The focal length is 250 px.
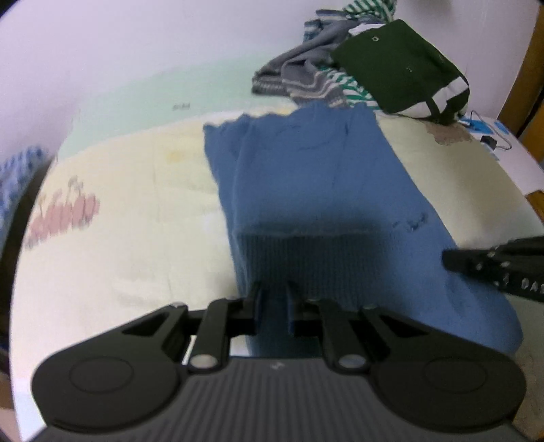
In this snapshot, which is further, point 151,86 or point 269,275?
point 151,86

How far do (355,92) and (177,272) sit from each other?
15.03 inches

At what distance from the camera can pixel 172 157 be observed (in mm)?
285

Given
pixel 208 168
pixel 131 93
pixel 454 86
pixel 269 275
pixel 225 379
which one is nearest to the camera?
pixel 225 379

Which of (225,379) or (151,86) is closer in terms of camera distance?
(225,379)

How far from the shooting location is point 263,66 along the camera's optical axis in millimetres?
425

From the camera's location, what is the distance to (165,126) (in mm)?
326

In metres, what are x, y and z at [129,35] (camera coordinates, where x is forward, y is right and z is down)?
(0.333, -0.303, -0.385)

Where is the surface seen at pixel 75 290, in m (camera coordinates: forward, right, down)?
(0.178, -0.193, 0.060)

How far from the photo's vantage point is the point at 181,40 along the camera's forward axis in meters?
0.391

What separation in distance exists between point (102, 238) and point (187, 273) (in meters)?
0.107

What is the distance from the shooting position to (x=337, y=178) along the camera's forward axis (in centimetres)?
24.6

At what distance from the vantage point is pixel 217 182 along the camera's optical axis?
0.821ft

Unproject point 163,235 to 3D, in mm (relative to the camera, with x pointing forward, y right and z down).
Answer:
(222, -109, 7)

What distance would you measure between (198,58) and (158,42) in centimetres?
9.8

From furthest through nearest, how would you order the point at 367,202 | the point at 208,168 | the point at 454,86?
the point at 454,86 > the point at 208,168 > the point at 367,202

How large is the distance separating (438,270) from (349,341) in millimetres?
154

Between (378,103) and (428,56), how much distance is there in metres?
0.160

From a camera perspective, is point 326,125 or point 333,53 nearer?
point 326,125

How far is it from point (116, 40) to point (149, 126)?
0.863ft

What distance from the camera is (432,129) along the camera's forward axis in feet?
1.193

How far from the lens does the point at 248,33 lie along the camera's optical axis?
0.426 m

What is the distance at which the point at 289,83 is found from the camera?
1.291ft
